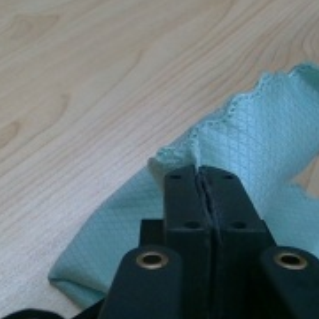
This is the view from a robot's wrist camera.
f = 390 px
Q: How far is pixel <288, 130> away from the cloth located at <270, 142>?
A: 1.0cm.
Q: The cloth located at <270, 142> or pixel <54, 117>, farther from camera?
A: Pixel <54, 117>.
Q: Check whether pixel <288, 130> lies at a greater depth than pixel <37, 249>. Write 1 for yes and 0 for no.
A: 0
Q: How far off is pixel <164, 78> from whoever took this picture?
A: 24.8cm.
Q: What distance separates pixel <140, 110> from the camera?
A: 22.7cm.
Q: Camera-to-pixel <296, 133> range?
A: 13.1cm.
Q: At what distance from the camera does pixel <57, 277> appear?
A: 15.9cm.
